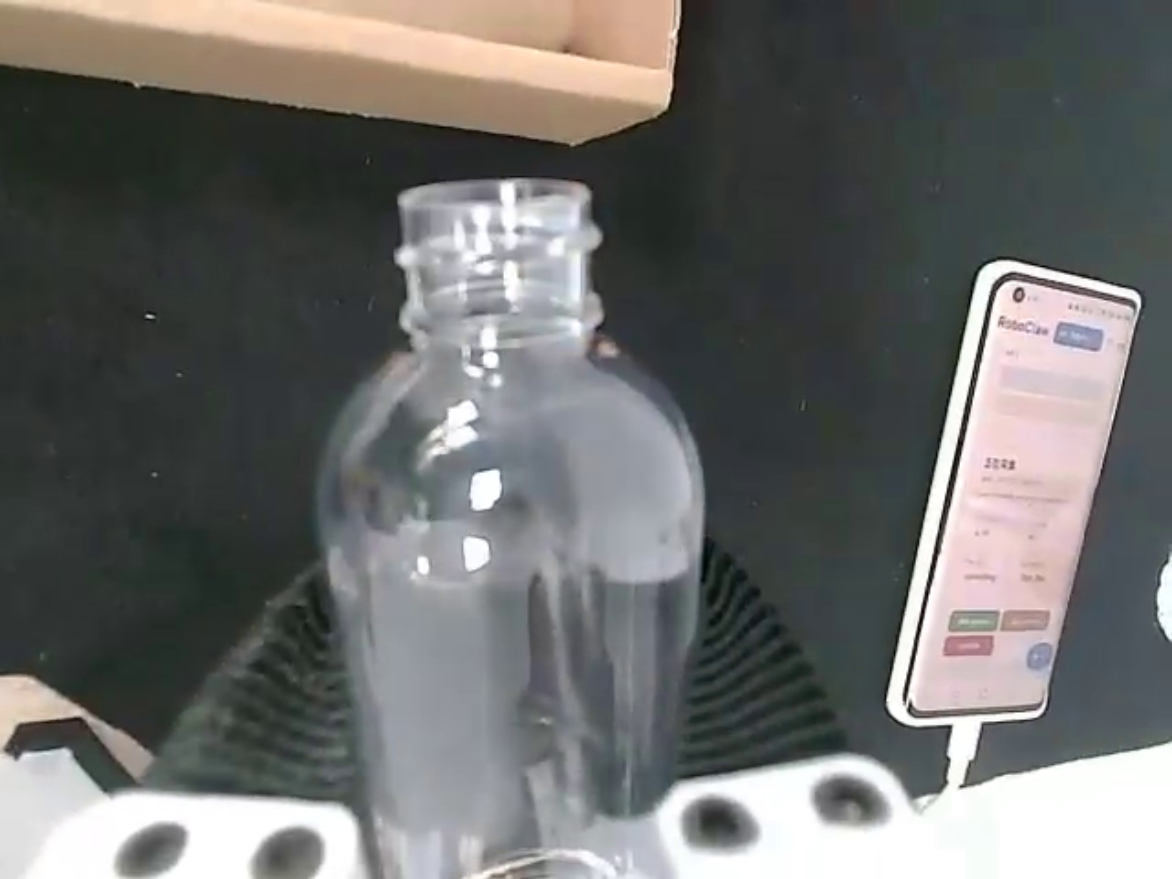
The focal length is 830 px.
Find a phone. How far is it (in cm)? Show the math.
Pixel: (1017, 497)
Edge pixels: (957, 722), (1063, 273)
Size in the image = √((1063 - 957)² + (722 - 273)²) = 461 px
True size ≈ 16.0 cm
Distance from the camera = focal length × true size / size in the image = 830 × 16.0 / 461 = 28.8 cm
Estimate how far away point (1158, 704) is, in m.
0.335
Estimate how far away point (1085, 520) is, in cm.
30.2
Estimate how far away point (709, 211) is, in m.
0.232
